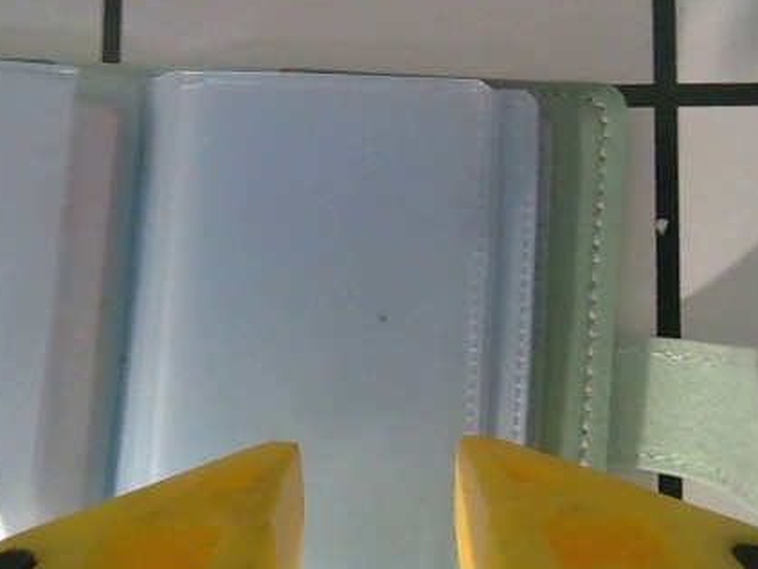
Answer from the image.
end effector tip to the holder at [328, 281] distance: 1.4 inches
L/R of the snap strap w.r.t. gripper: right
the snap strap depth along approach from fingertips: 0.8 inches
